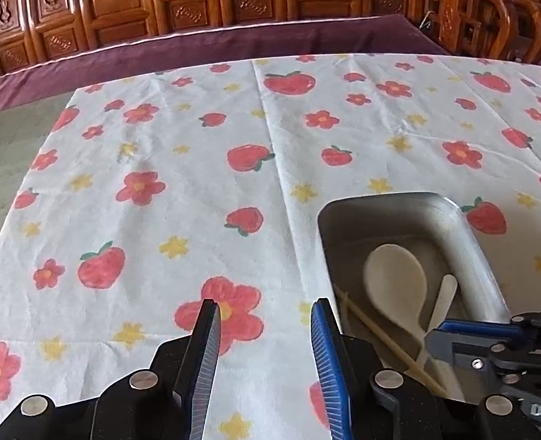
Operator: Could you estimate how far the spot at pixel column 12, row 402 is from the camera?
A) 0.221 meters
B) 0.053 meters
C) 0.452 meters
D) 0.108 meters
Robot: A
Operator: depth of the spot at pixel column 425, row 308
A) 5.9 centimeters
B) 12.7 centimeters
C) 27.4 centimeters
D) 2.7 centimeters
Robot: C
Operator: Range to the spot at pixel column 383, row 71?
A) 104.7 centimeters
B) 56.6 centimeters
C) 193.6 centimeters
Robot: B
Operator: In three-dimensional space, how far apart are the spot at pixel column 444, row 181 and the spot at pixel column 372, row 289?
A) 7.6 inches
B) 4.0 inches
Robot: A
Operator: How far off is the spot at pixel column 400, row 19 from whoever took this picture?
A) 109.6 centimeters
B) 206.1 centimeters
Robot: A
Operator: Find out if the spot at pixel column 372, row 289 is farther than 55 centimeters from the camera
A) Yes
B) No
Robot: B
